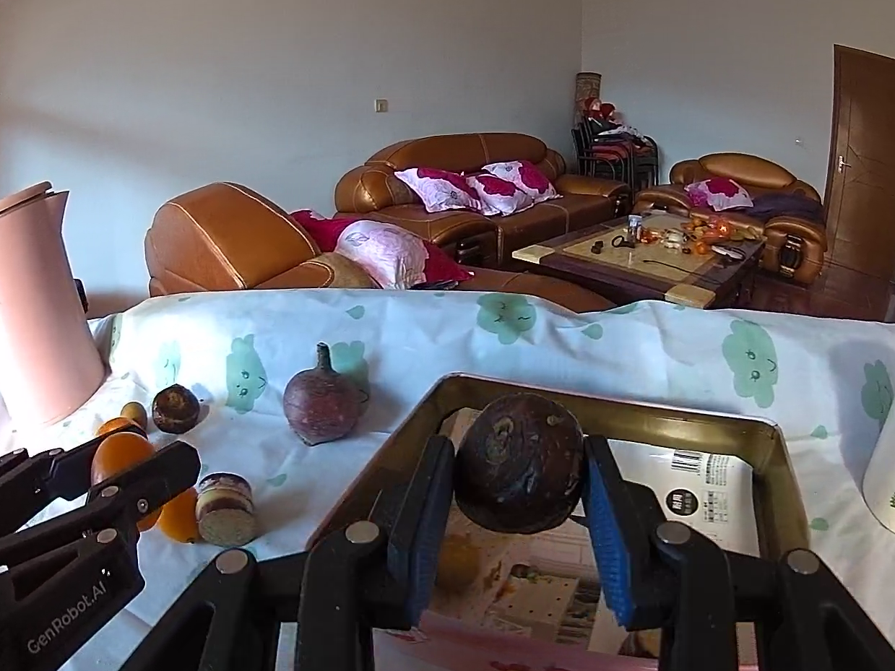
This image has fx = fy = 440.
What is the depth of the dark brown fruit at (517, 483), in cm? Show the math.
Real size ≈ 3.6 cm
Edges: (513, 532), (526, 394)
Apparent size = √((526 − 513)² + (532 − 394)²) = 139 px
Distance from the camera = focal length × real size ÷ apparent size = 440 × 3.6 ÷ 139 = 11.4 cm
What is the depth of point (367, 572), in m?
0.069
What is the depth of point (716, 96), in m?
3.448
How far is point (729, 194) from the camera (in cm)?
303.5
